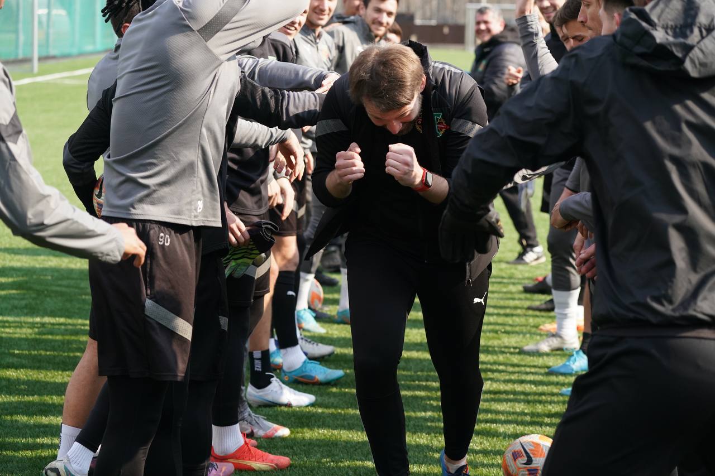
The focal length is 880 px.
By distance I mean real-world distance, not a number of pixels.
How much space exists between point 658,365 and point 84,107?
2046cm

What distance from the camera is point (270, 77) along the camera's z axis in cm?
377

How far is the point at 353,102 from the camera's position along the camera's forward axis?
11.7ft

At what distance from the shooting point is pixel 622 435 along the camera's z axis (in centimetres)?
235

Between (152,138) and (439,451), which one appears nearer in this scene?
(152,138)

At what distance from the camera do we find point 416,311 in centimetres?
776

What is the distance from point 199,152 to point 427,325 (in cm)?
133

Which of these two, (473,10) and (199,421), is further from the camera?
(473,10)

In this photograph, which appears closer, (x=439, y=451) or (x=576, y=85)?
(x=576, y=85)

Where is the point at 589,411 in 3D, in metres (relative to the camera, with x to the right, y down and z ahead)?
(0.63, 0.47, 2.41)

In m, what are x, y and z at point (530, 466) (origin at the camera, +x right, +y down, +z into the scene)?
(0.78, 1.03, 3.97)

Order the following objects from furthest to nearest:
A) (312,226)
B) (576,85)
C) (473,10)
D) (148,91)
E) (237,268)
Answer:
(473,10)
(312,226)
(237,268)
(148,91)
(576,85)

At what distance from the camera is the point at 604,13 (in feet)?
8.61

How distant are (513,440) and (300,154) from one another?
6.30 feet

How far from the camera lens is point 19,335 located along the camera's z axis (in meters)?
6.45

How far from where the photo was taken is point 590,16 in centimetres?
346

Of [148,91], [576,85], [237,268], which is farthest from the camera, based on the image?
[237,268]

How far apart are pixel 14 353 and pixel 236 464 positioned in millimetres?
2467

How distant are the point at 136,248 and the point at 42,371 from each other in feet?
10.3

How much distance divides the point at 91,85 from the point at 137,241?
44.4 inches

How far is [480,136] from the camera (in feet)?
8.35

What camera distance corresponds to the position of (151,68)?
303 centimetres

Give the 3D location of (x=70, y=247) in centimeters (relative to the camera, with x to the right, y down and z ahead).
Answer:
(-89, 3, 273)
